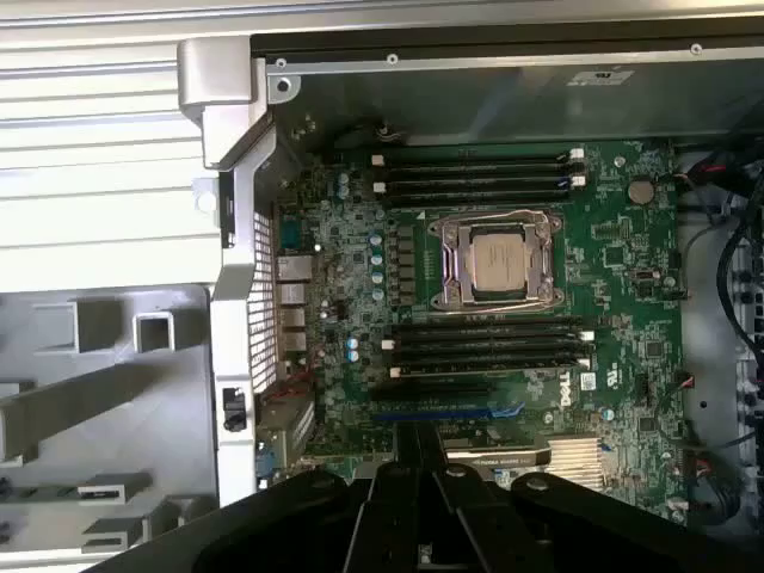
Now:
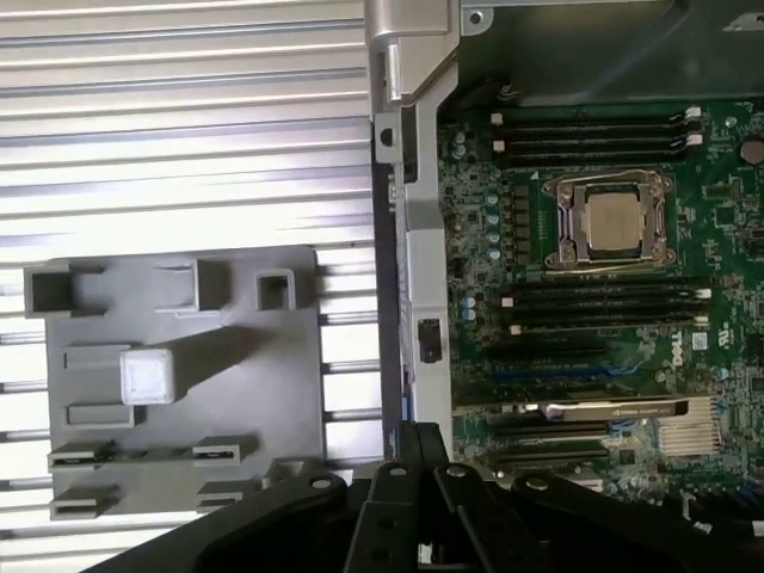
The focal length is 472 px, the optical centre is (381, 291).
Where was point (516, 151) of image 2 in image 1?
[402, 190]
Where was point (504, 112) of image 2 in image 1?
[386, 153]
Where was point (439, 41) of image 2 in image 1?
[246, 109]
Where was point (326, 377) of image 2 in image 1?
hidden
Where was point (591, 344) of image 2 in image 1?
[477, 385]
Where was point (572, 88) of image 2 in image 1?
[452, 130]
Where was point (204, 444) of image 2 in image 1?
[92, 483]
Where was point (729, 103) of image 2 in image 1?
[619, 142]
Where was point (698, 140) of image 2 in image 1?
[581, 181]
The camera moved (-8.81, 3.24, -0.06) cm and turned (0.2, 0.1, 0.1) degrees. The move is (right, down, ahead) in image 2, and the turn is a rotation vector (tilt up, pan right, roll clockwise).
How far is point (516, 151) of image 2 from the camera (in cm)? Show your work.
Same point in image 1: (402, 190)
Lens distortion: small
Corrected for the turn = (402, 190) rotated by (-0.2, -0.1, -0.1) degrees = (401, 192)
Shift in x = 401 - 516 = -115 px
Pixels from centre = 401 - 381 = 20 px
Depth = (focal length · move right - pixels from centre · move ahead) / shift = (472 · (-8.81) - 20 · (-0.06)) / (-115) = (-4158.32 - (-1.2)) / (-115) = -4157.12 / (-115) = 36.1 cm
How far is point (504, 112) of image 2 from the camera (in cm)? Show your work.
Same point in image 1: (386, 153)
Lens distortion: small
Corrected for the turn = (386, 153) rotated by (-0.2, -0.1, -0.1) degrees = (385, 155)
Shift in x = 385 - 504 = -119 px
Pixels from centre = 385 - 381 = 4 px
Depth = (focal length · move right - pixels from centre · move ahead) / shift = (472 · (-8.81) - 4 · (-0.06)) / (-119) = (-4158.32 - (-0.24)) / (-119) = -4158.08 / (-119) = 34.9 cm
